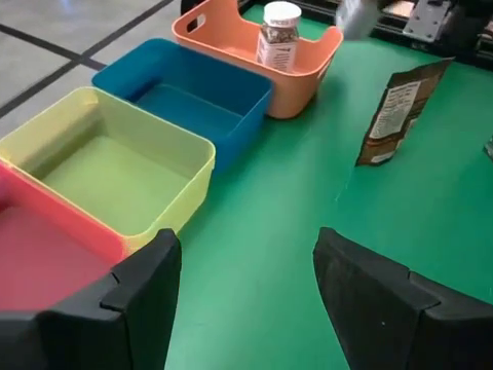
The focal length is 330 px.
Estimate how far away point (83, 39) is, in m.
2.107
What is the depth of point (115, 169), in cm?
38.2
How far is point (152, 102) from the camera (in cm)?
45.8
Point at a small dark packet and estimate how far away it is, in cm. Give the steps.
Position in the image: (412, 83)
Edges: (365, 165), (422, 66)
Size in the image = √((422 − 365)² + (165 − 66)²) = 114 px
Physical size ≈ 11.8 cm
Distance = focal length × physical size ÷ size in the image = 330 × 11.8 ÷ 114 = 34.2 cm
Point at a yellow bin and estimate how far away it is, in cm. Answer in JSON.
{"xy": [126, 164], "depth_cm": 38.6}
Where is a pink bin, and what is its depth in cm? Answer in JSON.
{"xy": [223, 37], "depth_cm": 53.0}
